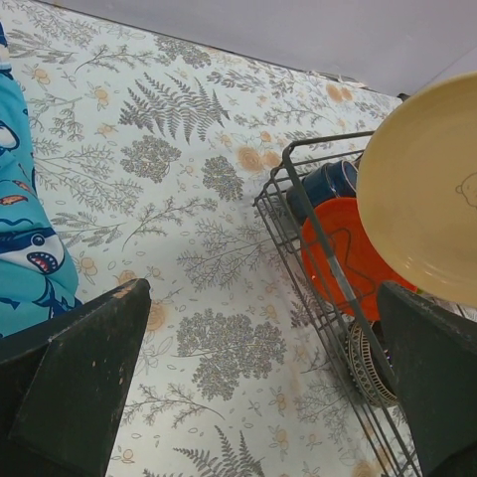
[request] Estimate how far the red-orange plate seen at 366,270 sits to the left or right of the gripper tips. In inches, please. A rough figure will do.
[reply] right 5 inches
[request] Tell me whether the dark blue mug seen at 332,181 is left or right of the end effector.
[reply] right
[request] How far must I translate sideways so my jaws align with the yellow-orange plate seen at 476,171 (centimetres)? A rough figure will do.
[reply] right 17 centimetres
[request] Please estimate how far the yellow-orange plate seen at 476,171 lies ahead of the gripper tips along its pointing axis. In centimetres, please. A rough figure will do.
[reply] 16 centimetres
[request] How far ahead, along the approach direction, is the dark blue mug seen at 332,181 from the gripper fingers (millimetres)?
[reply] 267 millimetres
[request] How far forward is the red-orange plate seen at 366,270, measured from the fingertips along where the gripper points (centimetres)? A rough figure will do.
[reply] 19 centimetres
